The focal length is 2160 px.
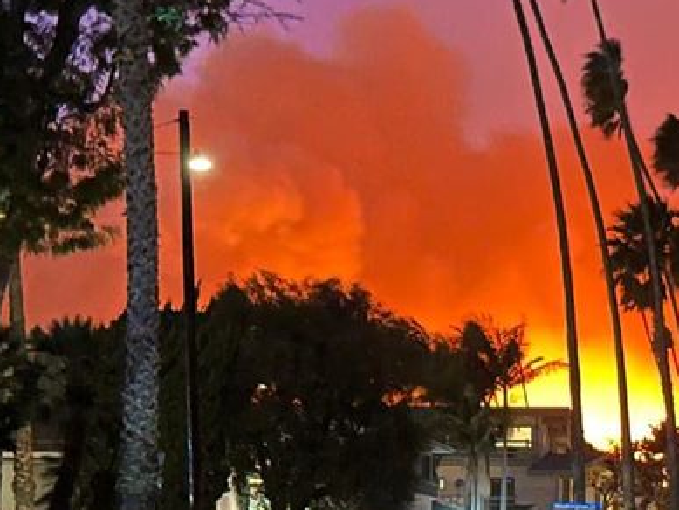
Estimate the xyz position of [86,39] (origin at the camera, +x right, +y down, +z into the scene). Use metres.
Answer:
(-4.70, -4.02, 40.94)

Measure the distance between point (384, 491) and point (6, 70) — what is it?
96.4 ft

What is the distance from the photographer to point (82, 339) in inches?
1930

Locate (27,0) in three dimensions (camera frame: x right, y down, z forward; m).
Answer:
(-5.51, -4.50, 39.05)

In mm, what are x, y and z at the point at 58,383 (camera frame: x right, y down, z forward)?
(-4495, 2066, 35197)

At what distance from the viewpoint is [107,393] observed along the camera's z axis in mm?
47813

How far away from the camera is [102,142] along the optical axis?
41.6m

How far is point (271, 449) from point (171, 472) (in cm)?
1117

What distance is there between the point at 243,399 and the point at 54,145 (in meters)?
21.7

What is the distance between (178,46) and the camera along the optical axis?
134 feet

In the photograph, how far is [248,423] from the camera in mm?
61397

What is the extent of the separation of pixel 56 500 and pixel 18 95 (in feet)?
27.5

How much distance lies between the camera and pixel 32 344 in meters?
41.8

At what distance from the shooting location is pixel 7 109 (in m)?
38.9

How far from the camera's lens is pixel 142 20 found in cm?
3388

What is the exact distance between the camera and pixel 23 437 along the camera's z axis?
42.8 metres

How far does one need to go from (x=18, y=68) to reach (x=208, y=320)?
73.0ft
